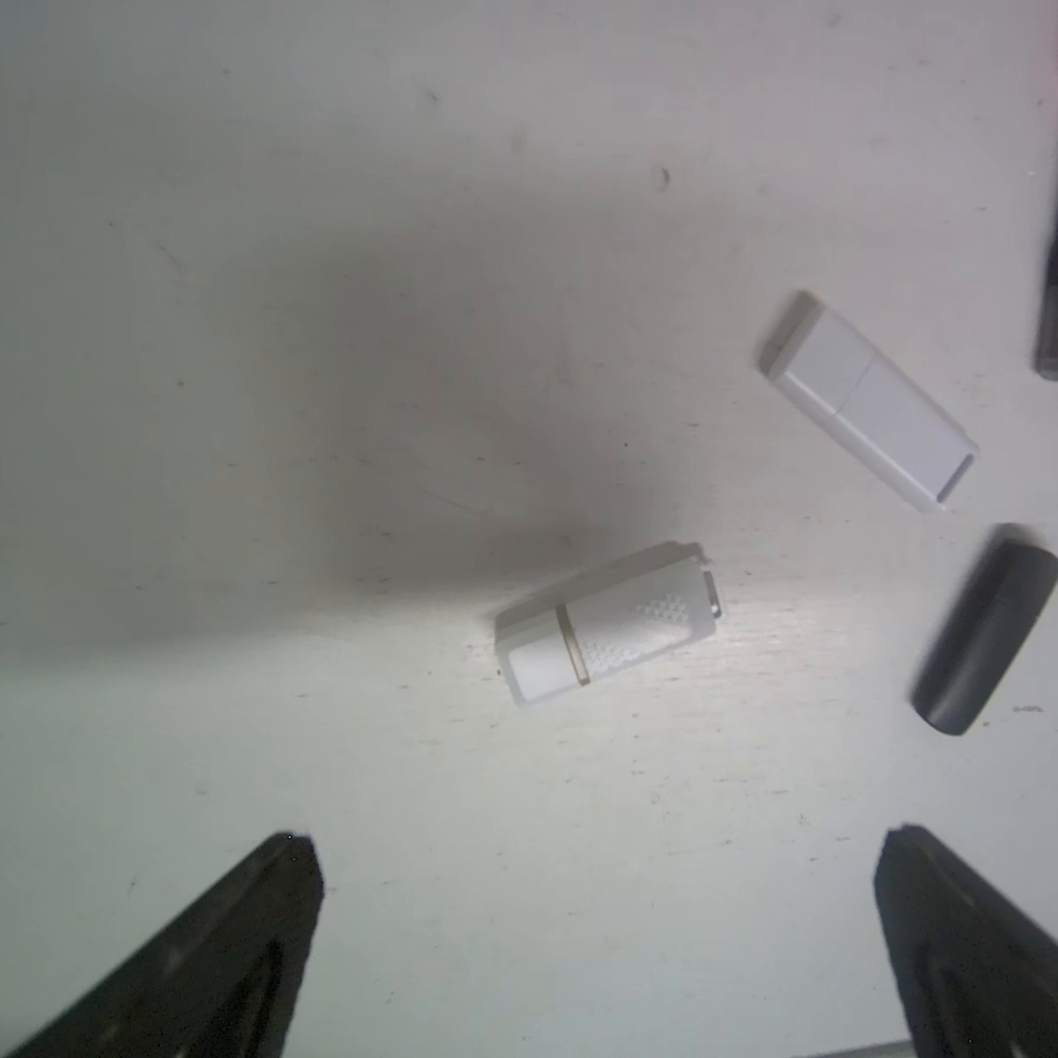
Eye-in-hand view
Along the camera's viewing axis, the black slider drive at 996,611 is 0.155m out.
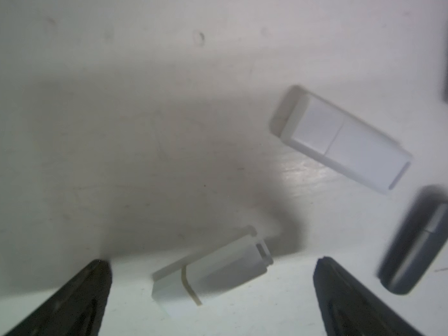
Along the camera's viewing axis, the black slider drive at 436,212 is 0.097m out.
